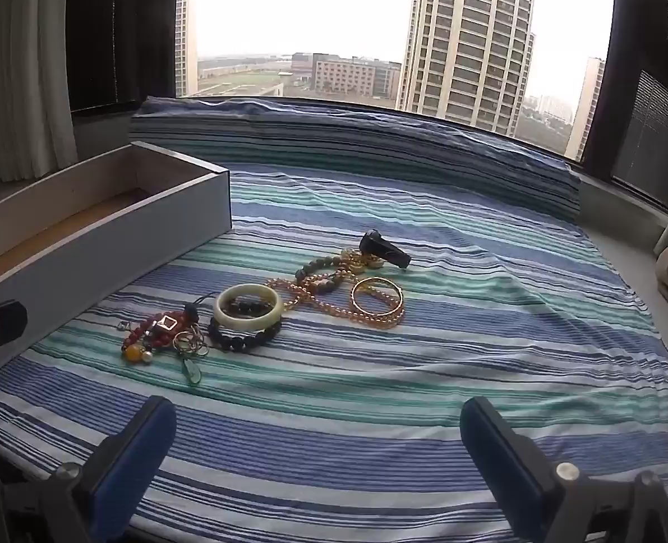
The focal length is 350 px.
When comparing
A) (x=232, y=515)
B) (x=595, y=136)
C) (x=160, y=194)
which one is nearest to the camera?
(x=232, y=515)

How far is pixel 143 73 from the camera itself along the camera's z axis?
80.1cm

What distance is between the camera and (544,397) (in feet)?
1.053

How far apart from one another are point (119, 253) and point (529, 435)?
20.20 inches

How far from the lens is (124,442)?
7.3cm

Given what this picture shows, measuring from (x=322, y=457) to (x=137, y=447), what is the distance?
0.218 metres

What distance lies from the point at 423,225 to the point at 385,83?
19.86 inches

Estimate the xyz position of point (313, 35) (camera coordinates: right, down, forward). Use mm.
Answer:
(-48, -655, 789)

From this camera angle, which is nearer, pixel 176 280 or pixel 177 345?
pixel 177 345

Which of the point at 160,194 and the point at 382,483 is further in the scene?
the point at 160,194

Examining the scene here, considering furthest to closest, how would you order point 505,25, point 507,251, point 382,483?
1. point 505,25
2. point 507,251
3. point 382,483

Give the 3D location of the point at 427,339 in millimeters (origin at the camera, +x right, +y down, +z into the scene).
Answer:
(108, 77, 383)

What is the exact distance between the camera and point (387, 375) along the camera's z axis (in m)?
0.333

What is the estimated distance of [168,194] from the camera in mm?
401

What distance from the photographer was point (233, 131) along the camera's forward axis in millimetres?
761

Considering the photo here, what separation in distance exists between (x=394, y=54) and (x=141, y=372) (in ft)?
3.081

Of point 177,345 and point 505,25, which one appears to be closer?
point 177,345

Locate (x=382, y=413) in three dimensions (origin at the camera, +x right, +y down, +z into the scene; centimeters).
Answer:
(4.7, 13.1, 30.1)

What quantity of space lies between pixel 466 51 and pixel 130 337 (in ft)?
3.342

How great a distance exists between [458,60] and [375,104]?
0.921 ft

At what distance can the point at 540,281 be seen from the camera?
508 millimetres

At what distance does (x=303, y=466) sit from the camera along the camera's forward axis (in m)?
0.250

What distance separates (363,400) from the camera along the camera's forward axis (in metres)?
0.310
